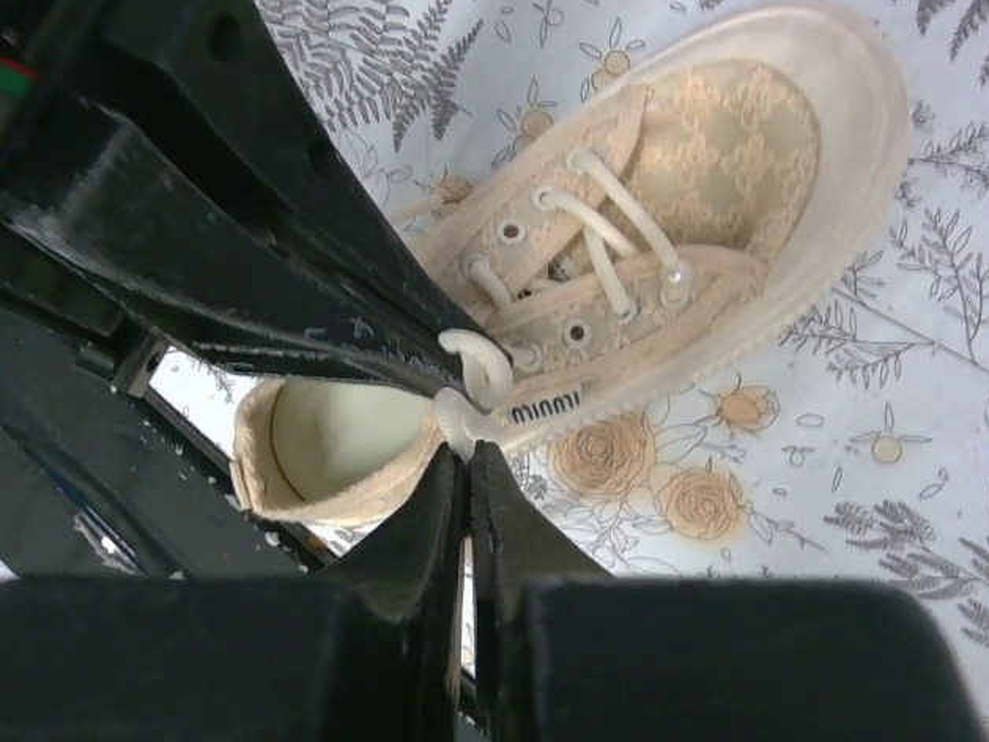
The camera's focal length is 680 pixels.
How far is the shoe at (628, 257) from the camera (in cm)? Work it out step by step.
Physical size ≈ 22.2 cm
Edge pixels: (278, 517), (894, 60)
Size in pixels = √((894 − 278)² + (517 − 60)²) = 767 px
Depth = focal length × physical size ÷ size in pixels = 680 × 22.2 ÷ 767 = 19.7 cm
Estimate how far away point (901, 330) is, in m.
0.230
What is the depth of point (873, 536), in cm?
23.4
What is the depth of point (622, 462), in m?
0.260
